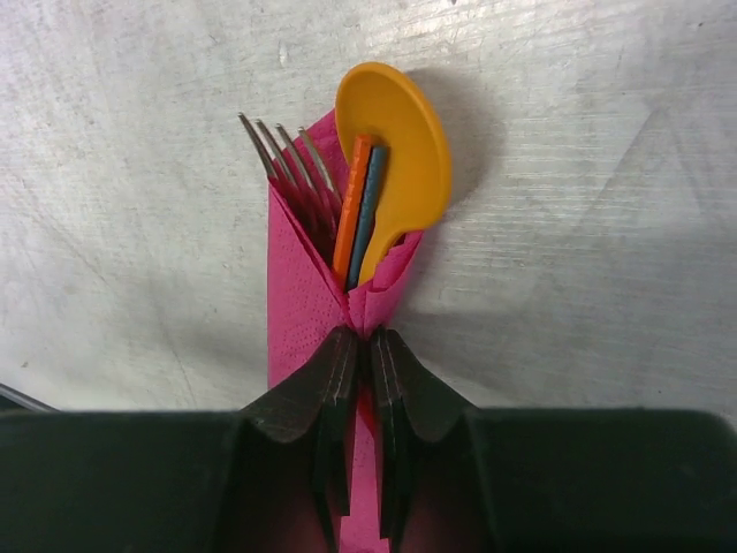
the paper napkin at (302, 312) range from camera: 0.15 meters
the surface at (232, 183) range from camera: 0.17 meters
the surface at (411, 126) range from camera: 0.11 meters
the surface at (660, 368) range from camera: 0.11 meters
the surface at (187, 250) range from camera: 0.20 meters
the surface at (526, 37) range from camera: 0.10 meters
